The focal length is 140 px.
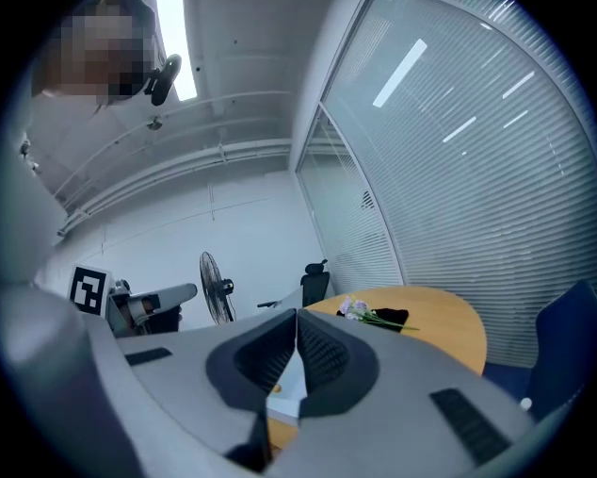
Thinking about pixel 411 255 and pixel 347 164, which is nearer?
pixel 411 255

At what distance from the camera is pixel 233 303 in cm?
170.4

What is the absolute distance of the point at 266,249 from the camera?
193.5 cm

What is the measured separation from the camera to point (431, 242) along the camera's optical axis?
0.567m

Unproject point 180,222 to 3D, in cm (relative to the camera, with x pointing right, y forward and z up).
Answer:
(-178.4, 177.4, 25.8)

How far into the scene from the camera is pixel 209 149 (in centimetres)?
152.4

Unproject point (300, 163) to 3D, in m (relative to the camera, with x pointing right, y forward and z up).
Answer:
(0.032, 1.854, 1.061)

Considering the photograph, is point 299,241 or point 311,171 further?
point 299,241

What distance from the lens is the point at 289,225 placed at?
206.7 cm

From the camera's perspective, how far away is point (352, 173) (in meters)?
1.001

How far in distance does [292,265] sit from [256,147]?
5.811ft

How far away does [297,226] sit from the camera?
6.807 feet

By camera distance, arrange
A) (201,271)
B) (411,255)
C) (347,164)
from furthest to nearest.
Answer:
(201,271) → (347,164) → (411,255)

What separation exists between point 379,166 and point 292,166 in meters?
1.638

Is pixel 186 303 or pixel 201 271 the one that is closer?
pixel 201 271

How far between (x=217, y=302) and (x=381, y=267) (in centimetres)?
152.8

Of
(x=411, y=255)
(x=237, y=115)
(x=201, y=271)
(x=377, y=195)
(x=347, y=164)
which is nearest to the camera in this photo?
(x=411, y=255)

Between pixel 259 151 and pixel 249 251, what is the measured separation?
147.8 centimetres

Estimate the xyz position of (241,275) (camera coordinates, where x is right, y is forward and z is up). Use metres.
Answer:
(-0.769, 1.804, -0.496)

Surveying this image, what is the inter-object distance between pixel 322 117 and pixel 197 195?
81.54 inches

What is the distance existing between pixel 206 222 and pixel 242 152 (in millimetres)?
1146

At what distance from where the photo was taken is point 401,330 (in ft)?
1.280

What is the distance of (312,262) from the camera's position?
195.8cm
